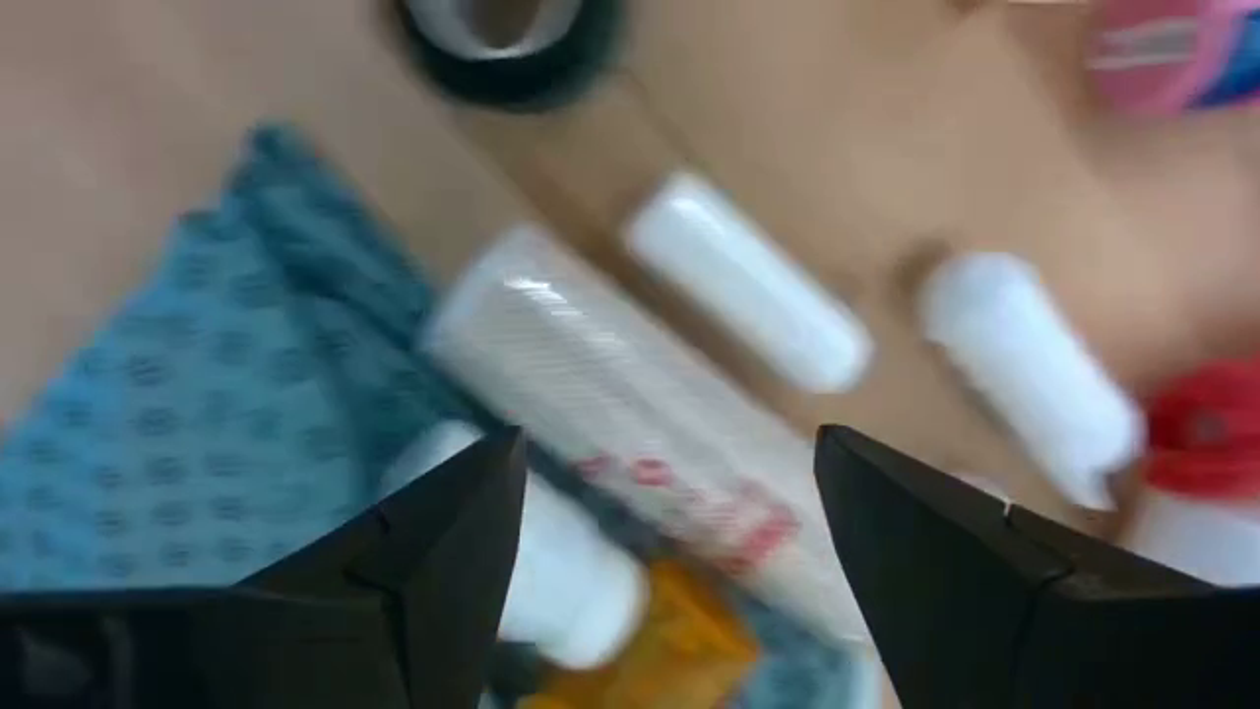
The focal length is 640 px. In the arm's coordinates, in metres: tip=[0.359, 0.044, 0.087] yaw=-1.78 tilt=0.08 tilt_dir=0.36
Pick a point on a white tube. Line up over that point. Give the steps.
White tube: at (613, 426)
Spot straight below the gripper: (678, 352)
Error right in the picture ≈ -0.016 m
Error up in the picture ≈ -0.017 m
Picture right, in the arm's axes = (cos(yaw), sin(yaw)) = (cos(-1.78), sin(-1.78)) = (-0.208, -0.978)
Picture up, in the arm's axes = (-sin(yaw), cos(yaw)) = (0.978, -0.208)
Move = error right × picture right + error up × picture up = -0.016 × (-0.208, -0.978) + (-0.017) × (0.978, -0.208) = (-0.013, 0.019) m
Target = tip + move = (0.359, 0.044) + (-0.013, 0.019) = (0.346, 0.063) m
Distance to move = √((-0.013)² + 0.019²) = 0.023 m
Lined up already (within 0.02 m)? 0.023 ≥ 0.02, so no
